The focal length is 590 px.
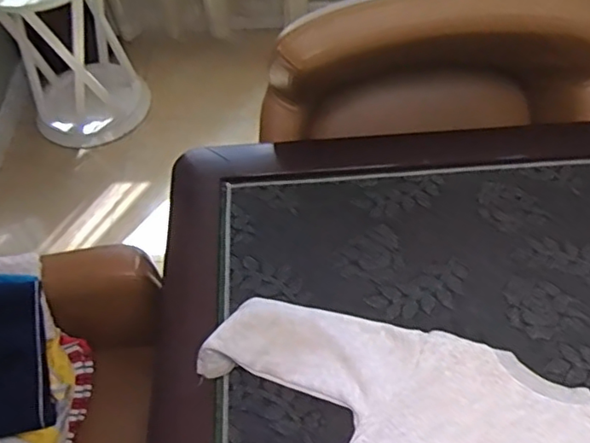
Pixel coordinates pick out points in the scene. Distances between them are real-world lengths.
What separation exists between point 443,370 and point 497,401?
0.07 metres

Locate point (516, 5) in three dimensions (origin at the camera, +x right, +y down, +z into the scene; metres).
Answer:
(0.321, -0.313, 0.865)

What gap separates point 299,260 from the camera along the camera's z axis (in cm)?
83.1

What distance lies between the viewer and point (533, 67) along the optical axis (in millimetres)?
1078

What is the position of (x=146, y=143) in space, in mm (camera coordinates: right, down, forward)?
(-507, -263, 2021)

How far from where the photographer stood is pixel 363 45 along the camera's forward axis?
91.2 cm

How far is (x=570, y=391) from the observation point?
70.1 cm

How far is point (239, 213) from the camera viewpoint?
879mm

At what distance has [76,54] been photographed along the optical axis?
6.118ft

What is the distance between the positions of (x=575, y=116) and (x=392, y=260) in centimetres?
53.7

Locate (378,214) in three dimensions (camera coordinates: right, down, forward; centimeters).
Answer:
(12.5, -1.0, 88.3)

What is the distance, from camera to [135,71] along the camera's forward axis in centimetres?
221.7

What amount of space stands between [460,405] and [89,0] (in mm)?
1663

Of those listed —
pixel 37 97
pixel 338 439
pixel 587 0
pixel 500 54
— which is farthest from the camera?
pixel 37 97

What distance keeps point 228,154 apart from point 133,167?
112.7cm

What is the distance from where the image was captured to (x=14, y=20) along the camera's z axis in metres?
1.81

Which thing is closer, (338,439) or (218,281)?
(338,439)

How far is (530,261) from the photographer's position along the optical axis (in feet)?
2.69

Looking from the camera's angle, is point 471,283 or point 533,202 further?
point 533,202

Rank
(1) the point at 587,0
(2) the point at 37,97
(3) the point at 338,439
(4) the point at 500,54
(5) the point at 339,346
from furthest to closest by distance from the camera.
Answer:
(2) the point at 37,97, (4) the point at 500,54, (1) the point at 587,0, (5) the point at 339,346, (3) the point at 338,439

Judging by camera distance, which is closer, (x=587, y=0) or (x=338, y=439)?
(x=338, y=439)

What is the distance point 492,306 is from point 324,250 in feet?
0.79

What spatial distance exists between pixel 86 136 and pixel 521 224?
1534mm
